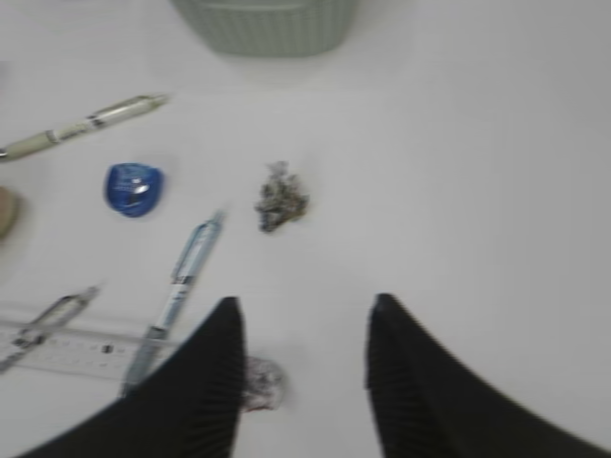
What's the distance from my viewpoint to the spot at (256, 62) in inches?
15.3 inches
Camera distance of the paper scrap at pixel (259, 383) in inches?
12.1 inches
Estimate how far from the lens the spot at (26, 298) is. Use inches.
13.8 inches
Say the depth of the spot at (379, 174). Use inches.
13.9 inches
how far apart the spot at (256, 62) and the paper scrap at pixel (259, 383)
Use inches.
9.8 inches
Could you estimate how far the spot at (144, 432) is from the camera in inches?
2.6 inches
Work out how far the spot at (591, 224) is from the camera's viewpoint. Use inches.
13.0 inches
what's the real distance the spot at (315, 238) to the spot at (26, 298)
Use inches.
8.6 inches
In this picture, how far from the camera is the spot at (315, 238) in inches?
13.6 inches
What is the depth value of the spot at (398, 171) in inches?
13.9 inches
